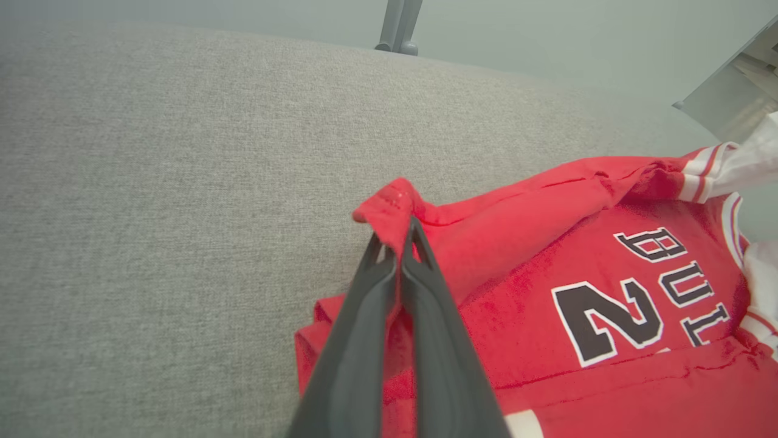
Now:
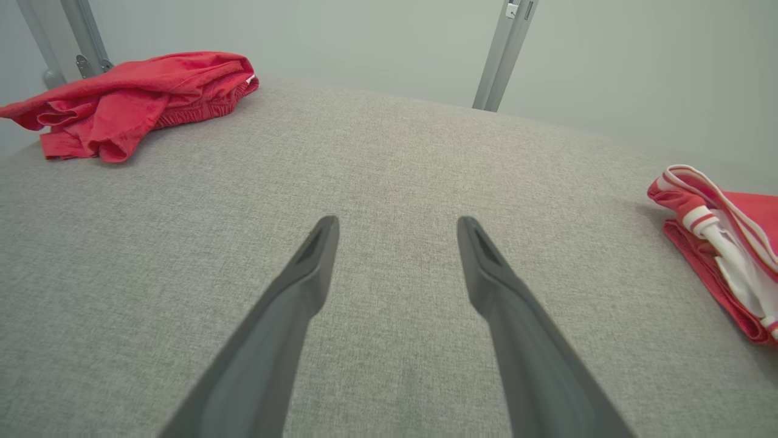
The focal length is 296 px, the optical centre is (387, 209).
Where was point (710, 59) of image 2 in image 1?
out of view
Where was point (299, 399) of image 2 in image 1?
out of view
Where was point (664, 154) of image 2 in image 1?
[609, 112]
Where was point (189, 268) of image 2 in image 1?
out of view
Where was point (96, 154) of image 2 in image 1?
out of view
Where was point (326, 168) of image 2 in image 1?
[150, 285]
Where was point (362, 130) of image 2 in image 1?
[217, 153]
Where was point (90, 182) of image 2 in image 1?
out of view
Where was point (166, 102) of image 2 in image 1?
out of view
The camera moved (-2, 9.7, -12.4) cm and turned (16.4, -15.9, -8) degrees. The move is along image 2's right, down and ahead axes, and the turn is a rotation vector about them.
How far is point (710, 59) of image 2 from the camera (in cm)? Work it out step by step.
Same point in image 1: out of view, so can't triangulate
Estimated depth: about 63.2 cm
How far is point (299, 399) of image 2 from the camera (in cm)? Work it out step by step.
Same point in image 1: out of view, so can't triangulate
Estimated depth: about 14.5 cm
